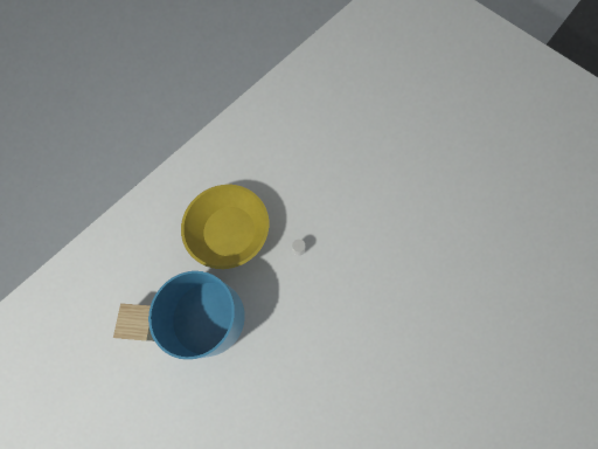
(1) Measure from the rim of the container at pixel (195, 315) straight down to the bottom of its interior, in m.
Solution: approximately 0.066 metres
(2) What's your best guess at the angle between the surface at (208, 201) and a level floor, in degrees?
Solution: approximately 54 deg
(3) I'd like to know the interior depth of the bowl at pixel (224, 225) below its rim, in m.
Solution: approximately 0.025 metres
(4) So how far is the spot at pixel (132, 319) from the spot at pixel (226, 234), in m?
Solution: approximately 0.150 metres
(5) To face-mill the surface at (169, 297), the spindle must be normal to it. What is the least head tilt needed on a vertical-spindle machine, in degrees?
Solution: approximately 90 deg
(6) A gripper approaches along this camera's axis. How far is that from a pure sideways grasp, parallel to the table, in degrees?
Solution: approximately 72 deg
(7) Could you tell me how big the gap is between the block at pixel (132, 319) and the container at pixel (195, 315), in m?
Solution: approximately 0.010 metres
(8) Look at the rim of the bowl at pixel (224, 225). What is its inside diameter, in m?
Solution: approximately 0.104 metres
